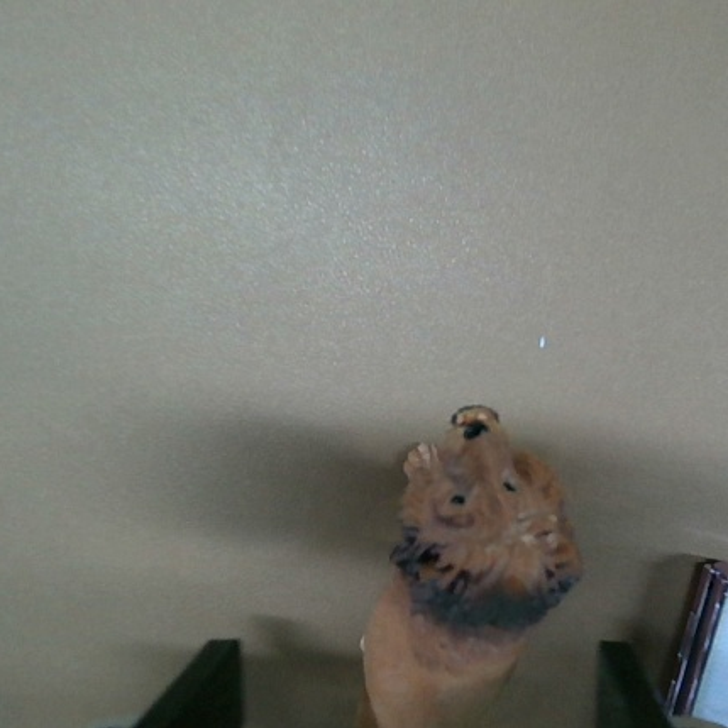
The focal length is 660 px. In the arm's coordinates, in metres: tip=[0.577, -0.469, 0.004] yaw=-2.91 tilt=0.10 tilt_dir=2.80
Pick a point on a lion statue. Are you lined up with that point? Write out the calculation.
Lion statue: pixel (466, 593)
Where the gripper would land: (421, 661)
Offset right in the image ≈ 0.009 m
Offset up in the image ≈ 0.038 m
Image right, in the arm's axes = (cos(yaw), sin(yaw)) = (cos(-2.91), sin(-2.91)) = (-0.973, -0.230)
Image up, in the arm's axes = (-sin(yaw), cos(yaw)) = (0.230, -0.973)
Move = offset right × image right + offset up × image up = 0.009 × (-0.973, -0.230) + 0.038 × (0.230, -0.973) = (0.000, -0.039) m
New position = tip + move = (0.577, -0.469) + (0.000, -0.039) = (0.577, -0.508) m
Distance to move = √(0.000² + (-0.039)²) = 0.039 m
Lined up (within 0.02 m)? 0.039 ≥ 0.02, so no
